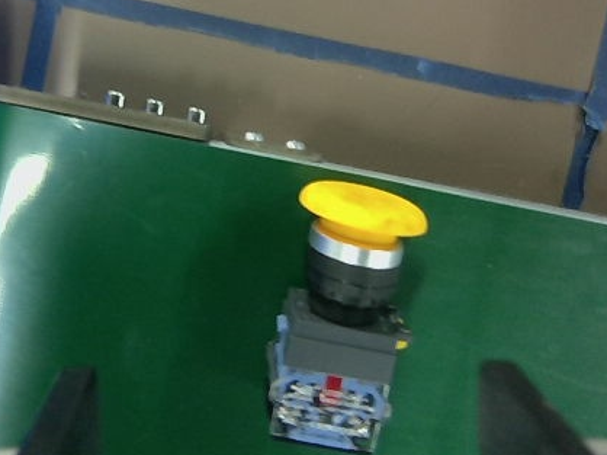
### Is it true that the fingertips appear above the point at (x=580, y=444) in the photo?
yes

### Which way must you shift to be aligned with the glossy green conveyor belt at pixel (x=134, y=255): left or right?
left

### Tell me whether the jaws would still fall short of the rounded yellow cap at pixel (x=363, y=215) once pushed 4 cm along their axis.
yes

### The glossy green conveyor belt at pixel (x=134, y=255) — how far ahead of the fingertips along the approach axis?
approx. 0.077 m

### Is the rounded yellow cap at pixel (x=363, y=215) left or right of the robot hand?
right

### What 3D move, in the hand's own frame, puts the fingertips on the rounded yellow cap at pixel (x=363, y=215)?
right 0.031 m, then up 0.027 m, then forward 0.060 m

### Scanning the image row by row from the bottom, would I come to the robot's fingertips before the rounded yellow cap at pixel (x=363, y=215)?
yes

